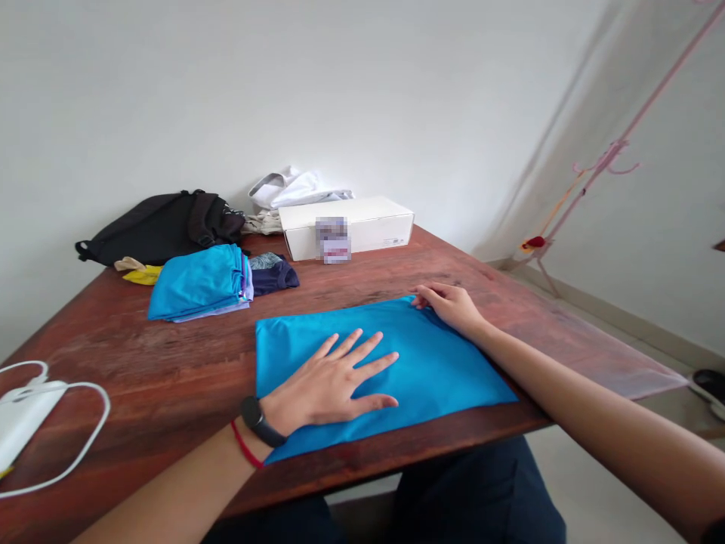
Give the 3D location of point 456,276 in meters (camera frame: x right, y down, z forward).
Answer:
(0.210, 0.015, 0.574)

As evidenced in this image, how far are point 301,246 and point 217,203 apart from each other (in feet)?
1.404

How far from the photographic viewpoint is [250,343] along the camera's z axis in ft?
1.264

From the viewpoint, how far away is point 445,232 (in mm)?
1412

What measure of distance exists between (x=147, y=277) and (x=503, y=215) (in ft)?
5.443

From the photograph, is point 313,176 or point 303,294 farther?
point 313,176

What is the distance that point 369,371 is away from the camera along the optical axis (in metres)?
0.328

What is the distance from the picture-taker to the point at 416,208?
125.8 centimetres

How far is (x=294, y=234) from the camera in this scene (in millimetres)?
553

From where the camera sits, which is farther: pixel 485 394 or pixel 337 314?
pixel 337 314

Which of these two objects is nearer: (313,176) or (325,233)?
(325,233)

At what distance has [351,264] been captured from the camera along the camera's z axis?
60.9 centimetres

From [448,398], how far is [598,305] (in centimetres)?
158.0

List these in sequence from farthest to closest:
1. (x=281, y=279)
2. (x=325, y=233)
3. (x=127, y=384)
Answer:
(x=325, y=233), (x=281, y=279), (x=127, y=384)

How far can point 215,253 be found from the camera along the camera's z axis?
520 millimetres

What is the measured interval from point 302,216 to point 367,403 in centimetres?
52.2

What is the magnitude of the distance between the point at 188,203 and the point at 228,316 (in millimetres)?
615

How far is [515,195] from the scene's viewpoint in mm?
1342

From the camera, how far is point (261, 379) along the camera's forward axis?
12.80 inches

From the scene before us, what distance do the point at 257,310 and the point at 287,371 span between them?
7.24 inches

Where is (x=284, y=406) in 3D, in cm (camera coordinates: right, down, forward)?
(-9.0, 20.2, 25.8)

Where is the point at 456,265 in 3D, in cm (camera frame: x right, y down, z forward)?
(22.4, -2.2, 61.2)

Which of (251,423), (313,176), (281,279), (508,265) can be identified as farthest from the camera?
(508,265)
